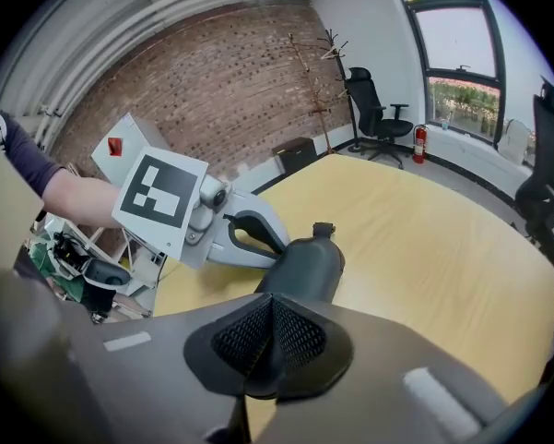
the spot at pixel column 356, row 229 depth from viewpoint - 7.4 inches
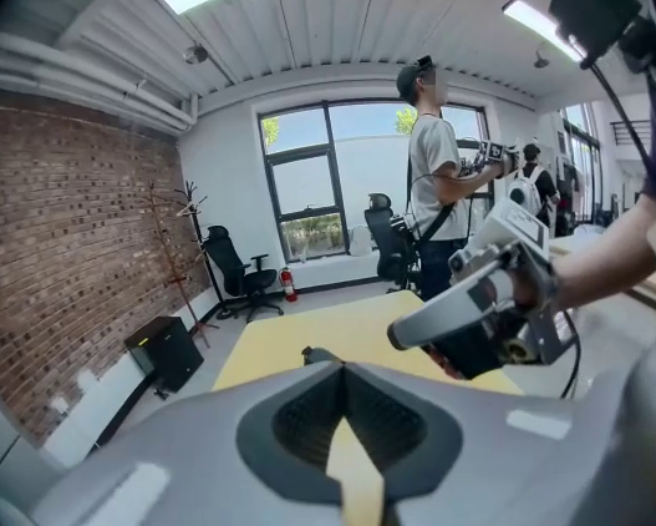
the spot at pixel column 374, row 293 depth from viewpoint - 85.1 inches
